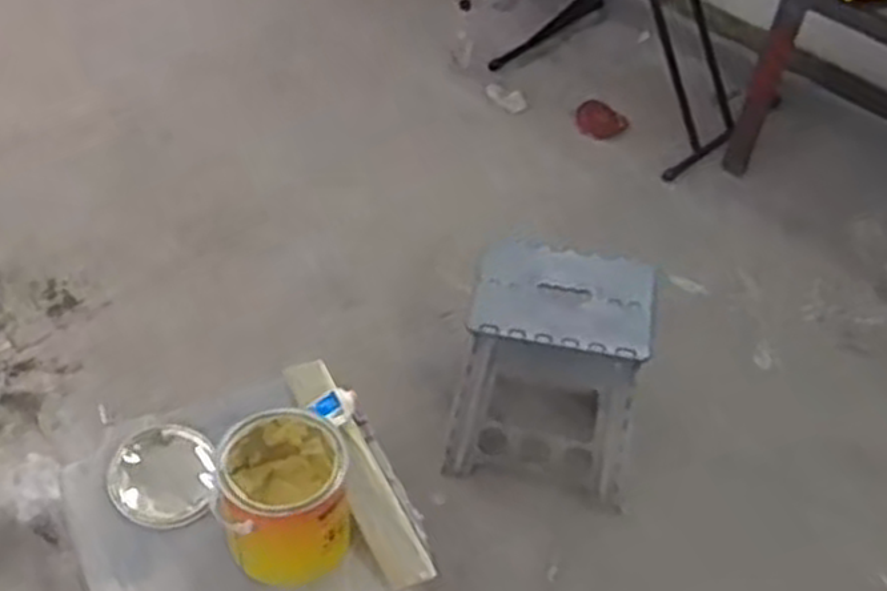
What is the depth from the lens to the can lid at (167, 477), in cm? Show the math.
Edges: (105, 477), (214, 476)
Physical size parallel to the image plane ≈ 14.8 cm
Size in pixels = sqrt((214 - 105)^2 + (477 - 476)^2) = 109 px
Focal length ≈ 1010 px
Distance = focal length * physical size / size in pixels = 1010 * 14.8 / 109 = 137.1 cm
